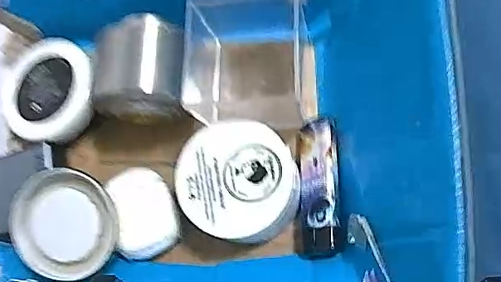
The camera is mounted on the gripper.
Query: From the white printed jar @ <238, 178>, in which camera directions and by how much does the box @ <419, 98> lie? Left/right, up/down, forward/back please.
A: left 94 millimeters, down 43 millimeters and back 64 millimeters
B: right 94 millimeters, up 43 millimeters and back 64 millimeters
C: right 94 millimeters, down 43 millimeters and back 64 millimeters
D: left 94 millimeters, up 43 millimeters and back 64 millimeters
Result: B
Query: Would the white printed jar @ <238, 178> turn out too wide for fingers spreading to 200 millimeters?
A: Yes
B: No
Result: B
